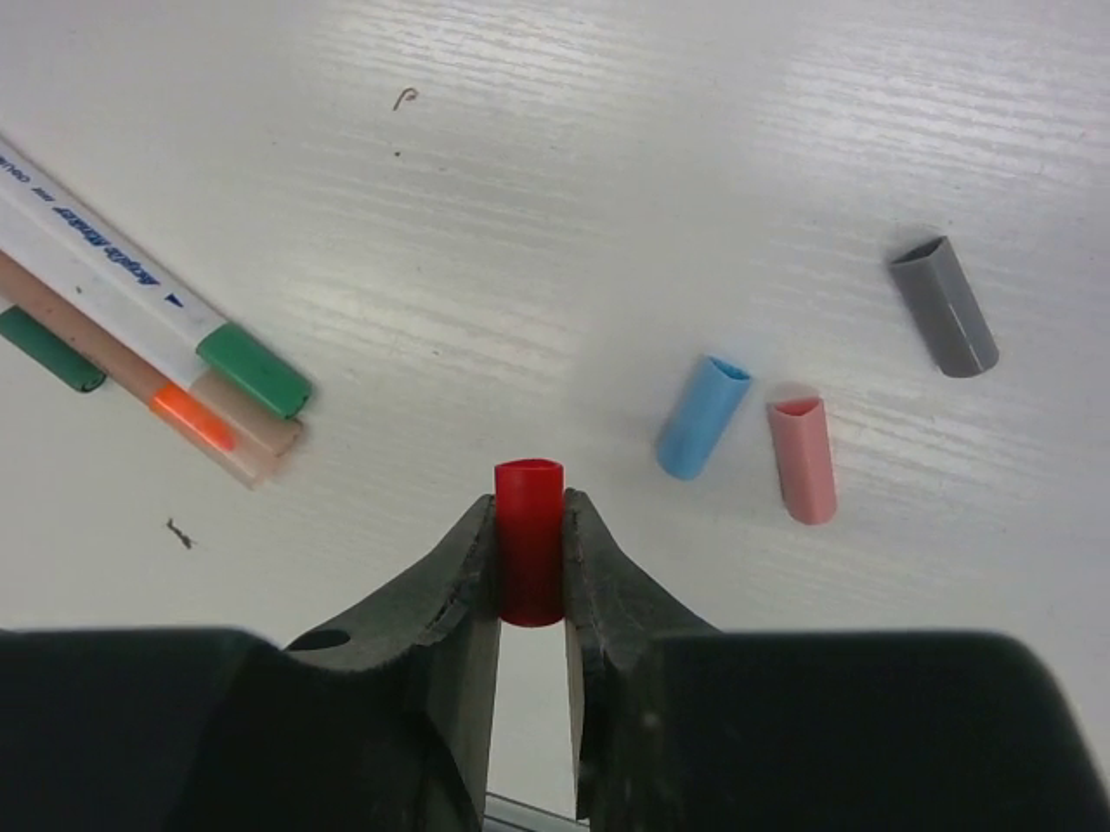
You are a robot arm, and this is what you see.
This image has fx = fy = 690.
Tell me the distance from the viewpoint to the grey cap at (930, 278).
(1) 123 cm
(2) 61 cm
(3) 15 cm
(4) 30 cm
3

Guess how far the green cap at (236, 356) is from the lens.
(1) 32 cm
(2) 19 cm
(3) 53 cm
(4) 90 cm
2

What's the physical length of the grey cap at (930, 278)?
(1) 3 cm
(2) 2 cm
1

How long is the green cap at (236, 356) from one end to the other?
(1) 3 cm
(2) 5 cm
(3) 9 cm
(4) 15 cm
1

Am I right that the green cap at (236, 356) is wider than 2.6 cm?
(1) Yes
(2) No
2

